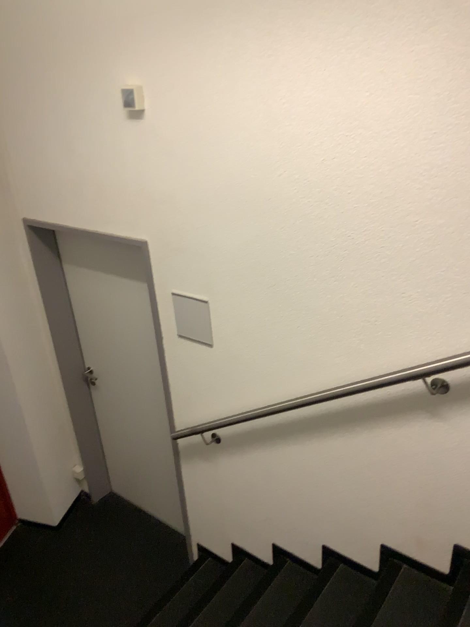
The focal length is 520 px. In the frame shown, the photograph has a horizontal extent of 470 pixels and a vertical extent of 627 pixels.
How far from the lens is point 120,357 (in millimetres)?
3039

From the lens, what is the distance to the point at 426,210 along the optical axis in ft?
4.88

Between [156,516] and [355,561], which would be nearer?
[355,561]

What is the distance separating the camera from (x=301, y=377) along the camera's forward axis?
2.03 m

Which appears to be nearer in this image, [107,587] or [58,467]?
[107,587]

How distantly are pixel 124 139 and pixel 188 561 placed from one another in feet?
7.74

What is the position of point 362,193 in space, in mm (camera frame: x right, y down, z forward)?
(394, -348, 1594)

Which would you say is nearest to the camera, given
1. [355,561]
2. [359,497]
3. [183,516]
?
[359,497]

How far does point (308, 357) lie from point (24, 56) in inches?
72.7

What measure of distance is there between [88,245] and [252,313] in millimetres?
1217

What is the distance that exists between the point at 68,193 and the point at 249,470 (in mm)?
1588

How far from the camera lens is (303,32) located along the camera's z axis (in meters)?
1.52

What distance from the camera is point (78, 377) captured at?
10.8ft

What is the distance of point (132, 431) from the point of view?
326 cm

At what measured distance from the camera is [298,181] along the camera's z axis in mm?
1716

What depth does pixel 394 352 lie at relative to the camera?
174cm

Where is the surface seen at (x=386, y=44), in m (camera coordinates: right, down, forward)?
(0.41, -0.71, 1.39)

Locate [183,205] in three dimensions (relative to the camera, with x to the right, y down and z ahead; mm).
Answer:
(-201, -402, 2070)

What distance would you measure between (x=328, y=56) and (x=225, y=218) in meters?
0.68

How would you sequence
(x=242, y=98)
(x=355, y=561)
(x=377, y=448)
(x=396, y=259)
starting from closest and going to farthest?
(x=396, y=259) < (x=242, y=98) < (x=377, y=448) < (x=355, y=561)

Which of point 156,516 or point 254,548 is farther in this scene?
point 156,516

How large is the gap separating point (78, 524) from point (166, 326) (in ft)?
6.09

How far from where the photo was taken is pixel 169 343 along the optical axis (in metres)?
2.44
